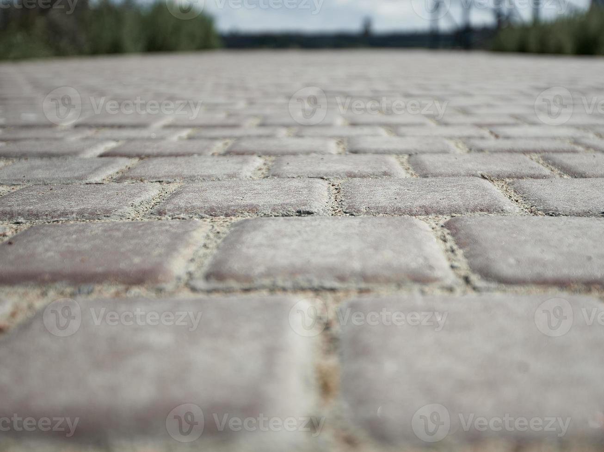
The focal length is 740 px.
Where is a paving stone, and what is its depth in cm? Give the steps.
Pixel: (330, 253)
Opposite edges: (216, 253), (442, 251)
Size in the image = √((442 − 216)² + (253 − 251)²) = 226 px
Physical size ≈ 19.0 cm
Depth = focal length × physical size / size in the image = 740 × 19.0 / 226 = 62.2 cm
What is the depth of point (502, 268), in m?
0.597
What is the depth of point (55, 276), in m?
0.592
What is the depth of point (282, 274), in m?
0.582
